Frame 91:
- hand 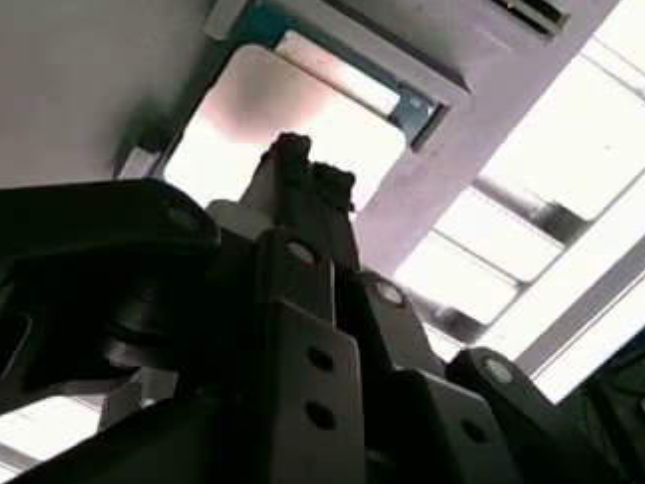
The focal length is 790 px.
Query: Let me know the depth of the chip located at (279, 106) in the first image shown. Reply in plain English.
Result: The depth is 16.8 cm.
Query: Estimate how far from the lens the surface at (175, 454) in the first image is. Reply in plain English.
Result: That's 7.8 cm.
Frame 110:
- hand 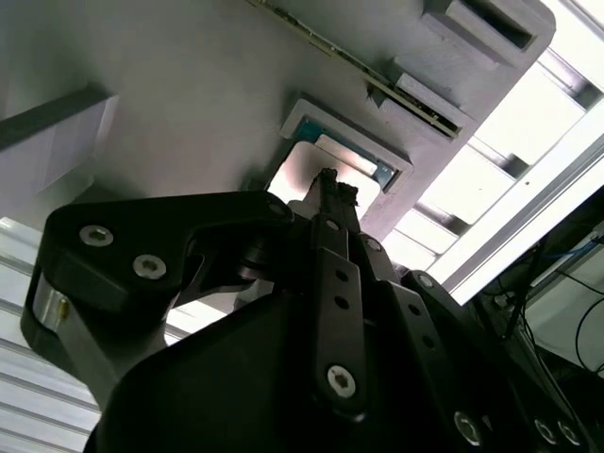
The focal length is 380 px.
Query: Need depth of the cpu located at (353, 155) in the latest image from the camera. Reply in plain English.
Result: It's 15.8 cm away.
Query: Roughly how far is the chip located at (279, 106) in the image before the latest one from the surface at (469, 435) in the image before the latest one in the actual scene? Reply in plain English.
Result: Best guess: 9.3 cm.
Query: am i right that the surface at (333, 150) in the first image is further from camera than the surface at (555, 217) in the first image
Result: no
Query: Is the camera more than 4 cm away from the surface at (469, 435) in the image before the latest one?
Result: yes
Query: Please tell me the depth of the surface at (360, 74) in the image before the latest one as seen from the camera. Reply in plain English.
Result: Close to 16.8 cm.
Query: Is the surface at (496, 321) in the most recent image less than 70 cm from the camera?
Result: no
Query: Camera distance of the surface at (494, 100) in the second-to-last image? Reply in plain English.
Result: That's 18.3 cm.
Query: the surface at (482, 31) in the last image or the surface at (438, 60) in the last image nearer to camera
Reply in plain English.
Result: Closer: the surface at (482, 31) in the last image
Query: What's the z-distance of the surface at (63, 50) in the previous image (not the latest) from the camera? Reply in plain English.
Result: Approximately 17.2 cm.
